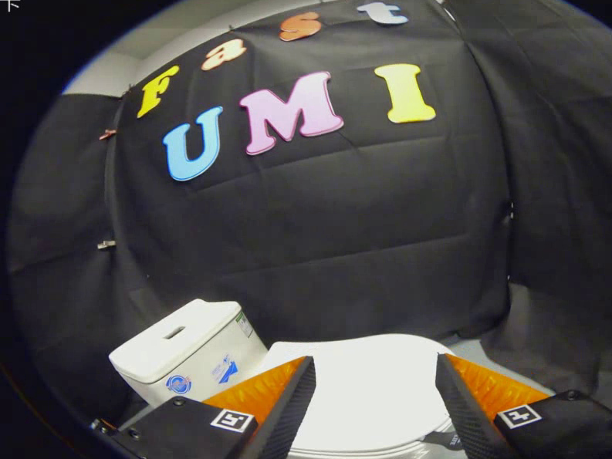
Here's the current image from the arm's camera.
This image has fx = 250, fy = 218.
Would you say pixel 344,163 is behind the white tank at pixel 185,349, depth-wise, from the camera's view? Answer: yes
